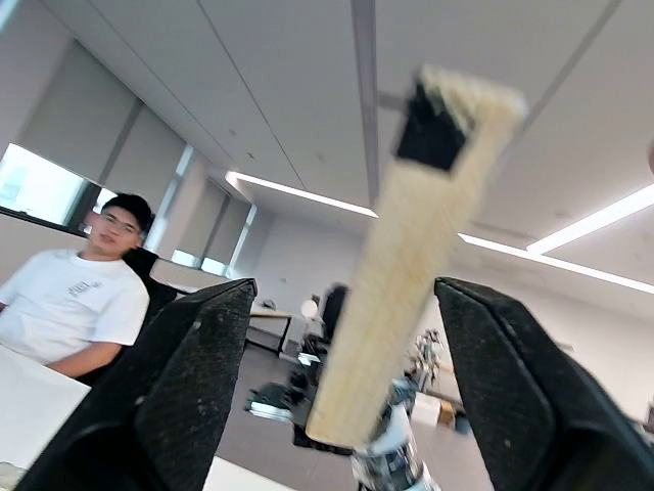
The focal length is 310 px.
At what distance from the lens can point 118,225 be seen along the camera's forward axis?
1.203 meters

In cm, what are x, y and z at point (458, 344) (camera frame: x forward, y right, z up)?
(8.5, 3.3, -2.2)

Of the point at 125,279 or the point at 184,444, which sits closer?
the point at 184,444

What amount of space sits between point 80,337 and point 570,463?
1454mm

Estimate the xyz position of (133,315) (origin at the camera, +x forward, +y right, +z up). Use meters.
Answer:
(1.181, -0.779, -0.189)

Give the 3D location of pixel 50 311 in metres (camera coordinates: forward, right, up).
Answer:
(1.095, -1.019, -0.162)

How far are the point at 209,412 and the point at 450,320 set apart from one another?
69 mm

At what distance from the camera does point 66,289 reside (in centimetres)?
113.1

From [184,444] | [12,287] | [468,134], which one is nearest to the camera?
[184,444]

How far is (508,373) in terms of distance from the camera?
0.199 ft

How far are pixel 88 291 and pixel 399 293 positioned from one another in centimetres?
140.2

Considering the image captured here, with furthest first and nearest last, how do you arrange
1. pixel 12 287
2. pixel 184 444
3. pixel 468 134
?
1. pixel 12 287
2. pixel 468 134
3. pixel 184 444

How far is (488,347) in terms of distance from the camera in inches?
2.67

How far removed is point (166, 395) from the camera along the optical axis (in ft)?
0.179

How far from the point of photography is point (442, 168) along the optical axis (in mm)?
111

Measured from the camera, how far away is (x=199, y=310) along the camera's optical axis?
0.224ft

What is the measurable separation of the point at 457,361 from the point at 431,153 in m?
0.071

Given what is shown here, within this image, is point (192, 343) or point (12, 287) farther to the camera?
point (12, 287)

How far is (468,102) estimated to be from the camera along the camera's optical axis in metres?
0.108

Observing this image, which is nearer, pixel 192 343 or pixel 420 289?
pixel 192 343

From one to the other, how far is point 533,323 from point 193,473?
0.077 meters

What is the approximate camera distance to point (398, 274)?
4.47 inches
